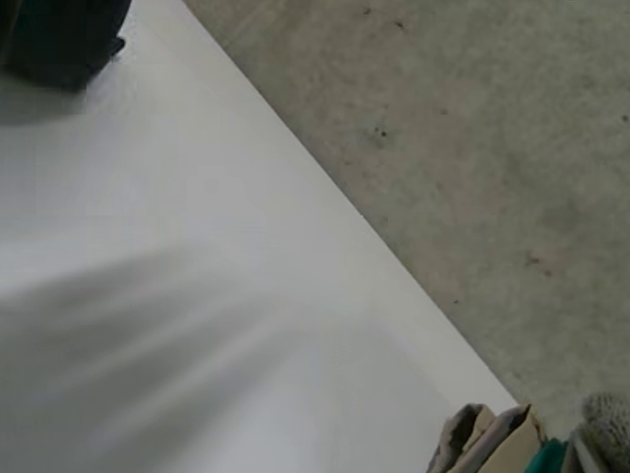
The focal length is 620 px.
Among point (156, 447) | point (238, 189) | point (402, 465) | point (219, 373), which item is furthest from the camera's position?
point (238, 189)

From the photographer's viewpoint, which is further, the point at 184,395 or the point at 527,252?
the point at 527,252

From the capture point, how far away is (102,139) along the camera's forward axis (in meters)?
0.365

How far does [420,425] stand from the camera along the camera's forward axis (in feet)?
1.446

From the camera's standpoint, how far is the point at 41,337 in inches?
9.30

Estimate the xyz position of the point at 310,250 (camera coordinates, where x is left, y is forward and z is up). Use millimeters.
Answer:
(4, 502, -11)

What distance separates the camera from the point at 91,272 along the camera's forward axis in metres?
0.282

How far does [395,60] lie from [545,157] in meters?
0.185

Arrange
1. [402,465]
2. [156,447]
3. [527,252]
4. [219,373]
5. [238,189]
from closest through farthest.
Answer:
[156,447], [219,373], [402,465], [238,189], [527,252]

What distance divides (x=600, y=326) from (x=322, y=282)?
32.0 centimetres

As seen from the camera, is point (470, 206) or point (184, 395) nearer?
point (184, 395)

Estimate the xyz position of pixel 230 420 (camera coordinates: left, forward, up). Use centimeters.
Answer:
(3.9, 29.0, -8.4)

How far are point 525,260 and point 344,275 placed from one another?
0.226 metres

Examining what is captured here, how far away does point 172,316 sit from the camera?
0.306m

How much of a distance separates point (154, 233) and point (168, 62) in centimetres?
25.9

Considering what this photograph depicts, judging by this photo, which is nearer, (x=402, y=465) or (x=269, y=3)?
(x=402, y=465)

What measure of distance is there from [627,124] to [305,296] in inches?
14.78

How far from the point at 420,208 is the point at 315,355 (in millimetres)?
324

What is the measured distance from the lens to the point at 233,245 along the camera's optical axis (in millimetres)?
403

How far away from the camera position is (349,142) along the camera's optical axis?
27.16 inches

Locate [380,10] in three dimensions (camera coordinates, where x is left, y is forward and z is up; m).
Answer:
(-0.071, 0.657, 0.245)

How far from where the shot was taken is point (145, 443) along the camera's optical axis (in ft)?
0.797

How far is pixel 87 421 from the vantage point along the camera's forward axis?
0.750 feet
